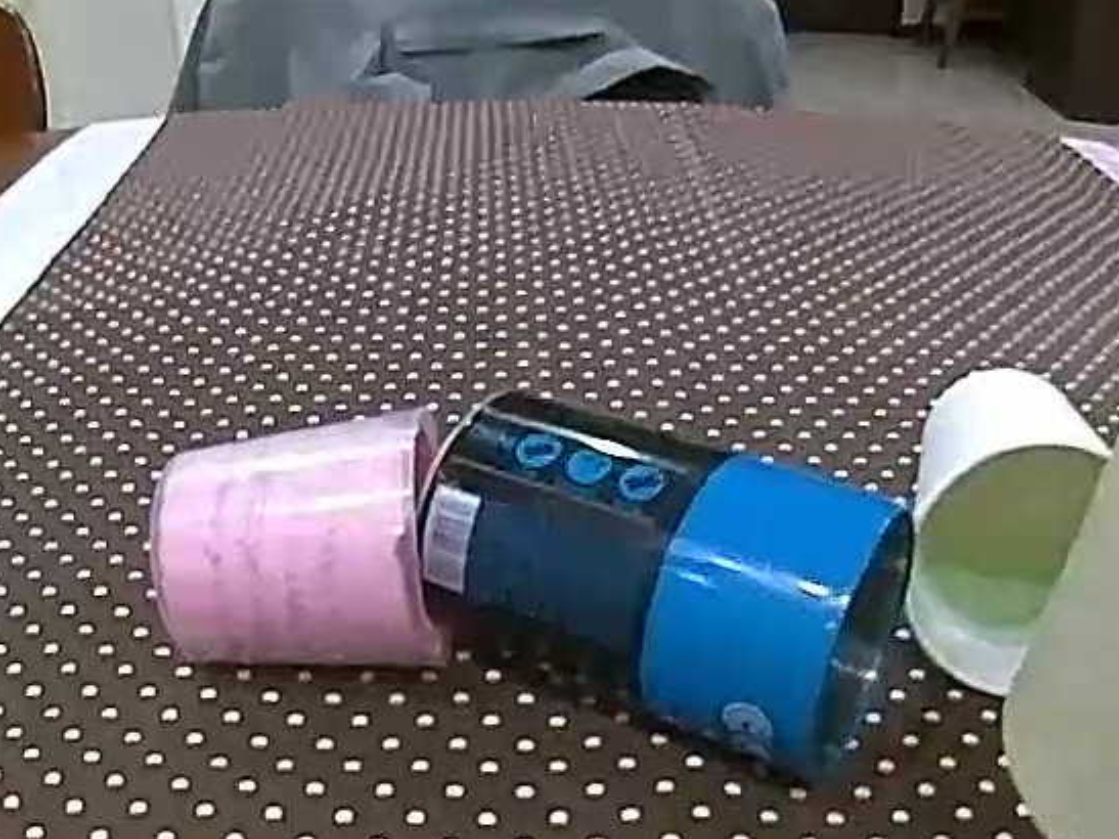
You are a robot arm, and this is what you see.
1. With x growing to the right, is centre_x minus the pink-labelled cup at (283, 537)'s x less than zero?
(a) no
(b) yes
a
2. If the two objects switched spots, which would shift left in the camera's view, the pink-labelled cup at (283, 537) or the white cup at (1011, 463)?
(a) the pink-labelled cup
(b) the white cup
b
